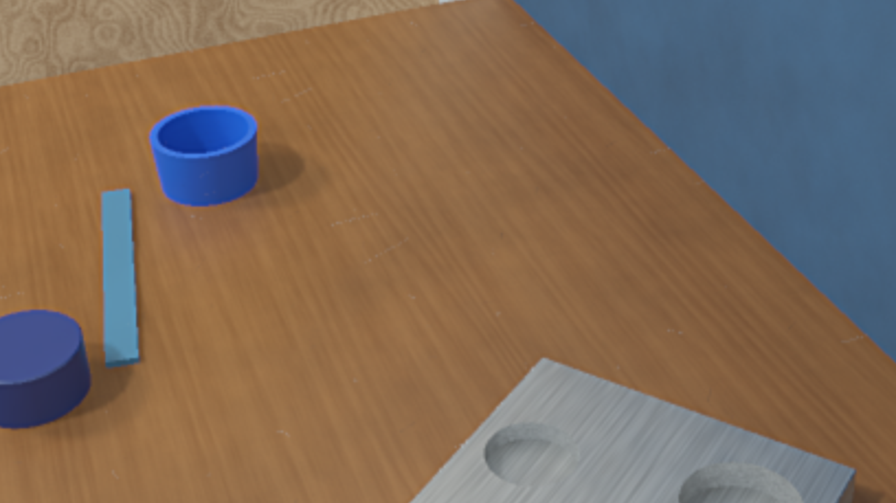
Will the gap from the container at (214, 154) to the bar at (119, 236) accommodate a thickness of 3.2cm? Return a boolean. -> false
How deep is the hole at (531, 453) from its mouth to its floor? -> 0.8cm
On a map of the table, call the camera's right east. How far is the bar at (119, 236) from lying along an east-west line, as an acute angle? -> 77°
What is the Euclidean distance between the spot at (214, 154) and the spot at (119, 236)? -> 6.0cm
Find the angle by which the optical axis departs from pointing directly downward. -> 56°
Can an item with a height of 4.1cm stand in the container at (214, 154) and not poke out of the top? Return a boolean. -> false
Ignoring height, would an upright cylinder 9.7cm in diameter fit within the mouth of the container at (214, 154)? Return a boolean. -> false
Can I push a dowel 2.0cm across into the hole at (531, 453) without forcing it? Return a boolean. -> true
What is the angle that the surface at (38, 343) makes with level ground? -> 0°
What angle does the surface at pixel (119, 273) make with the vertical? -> 90°
